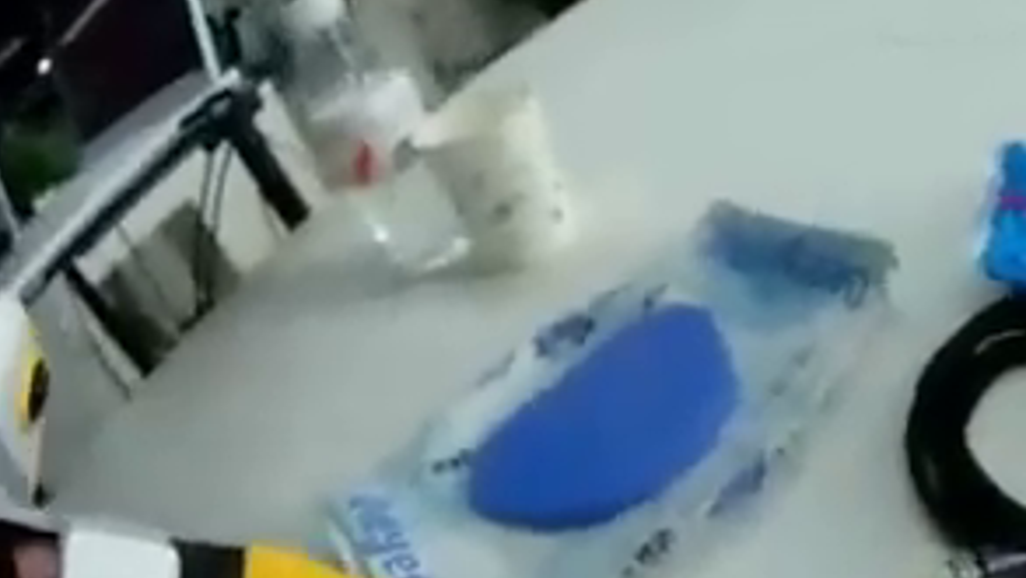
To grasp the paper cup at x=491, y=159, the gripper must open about 5.4 cm.
